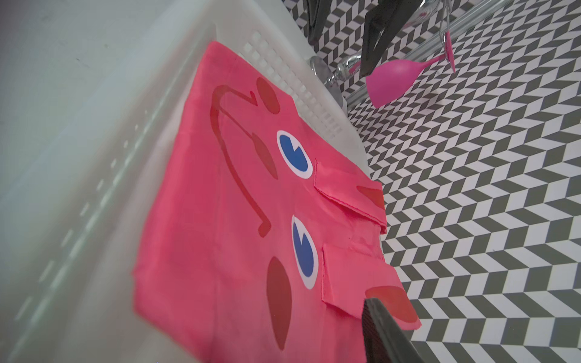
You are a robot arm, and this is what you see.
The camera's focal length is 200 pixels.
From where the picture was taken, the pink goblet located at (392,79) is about 0.484 meters away.
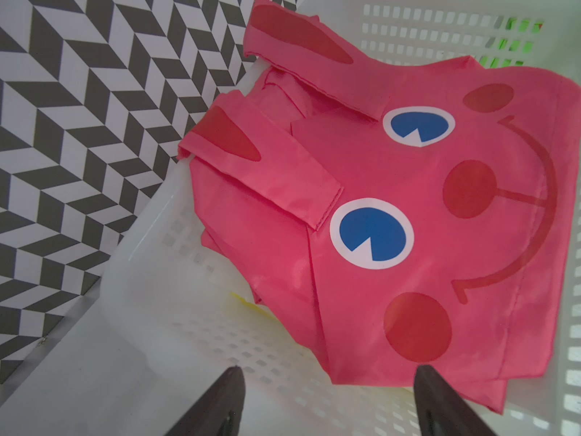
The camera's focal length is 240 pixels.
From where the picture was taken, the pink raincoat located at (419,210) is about 0.151 meters away.
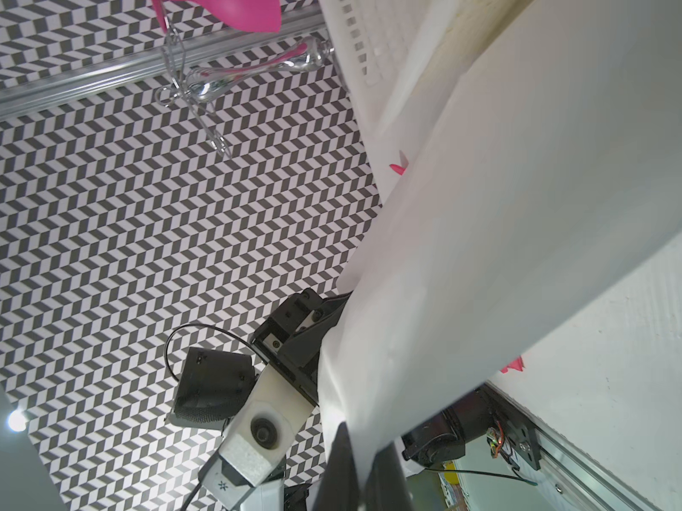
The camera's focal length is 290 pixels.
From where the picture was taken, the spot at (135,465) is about 0.684 meters away.
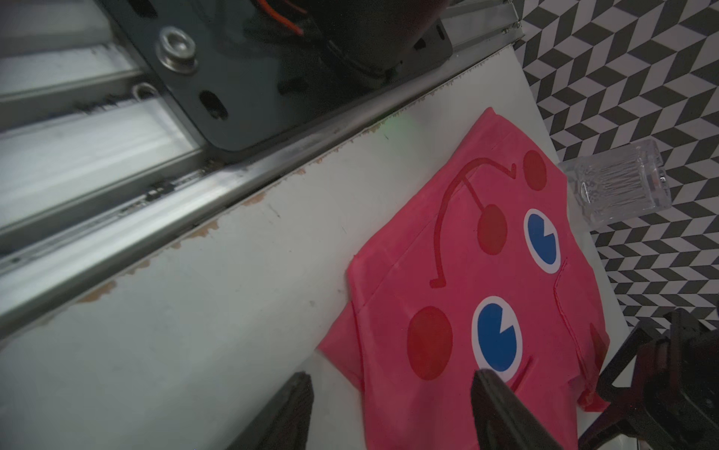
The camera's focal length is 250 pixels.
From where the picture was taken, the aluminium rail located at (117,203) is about 0.084 meters away.
